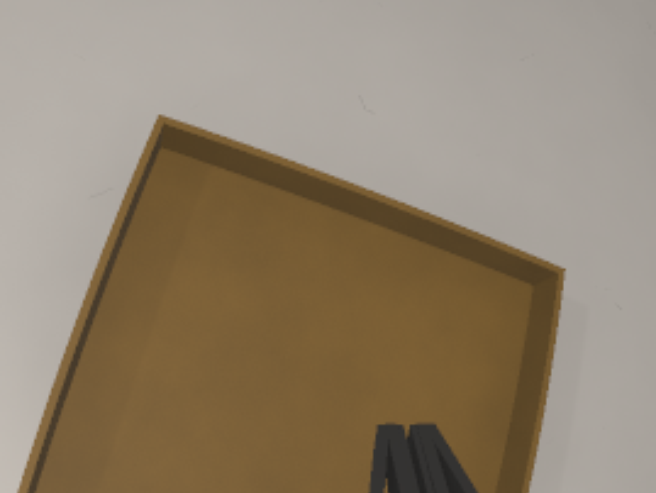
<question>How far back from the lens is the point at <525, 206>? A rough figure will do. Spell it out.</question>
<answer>eleven inches</answer>
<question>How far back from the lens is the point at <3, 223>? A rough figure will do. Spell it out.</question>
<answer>eight inches</answer>
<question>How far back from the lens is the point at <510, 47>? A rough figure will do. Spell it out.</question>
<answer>twelve inches</answer>
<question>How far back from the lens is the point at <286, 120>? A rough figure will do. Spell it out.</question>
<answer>ten inches</answer>
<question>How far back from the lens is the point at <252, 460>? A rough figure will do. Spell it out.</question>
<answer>eight inches</answer>
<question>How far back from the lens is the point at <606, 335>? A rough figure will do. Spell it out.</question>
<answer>eleven inches</answer>
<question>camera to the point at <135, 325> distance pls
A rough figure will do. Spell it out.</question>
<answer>eight inches</answer>
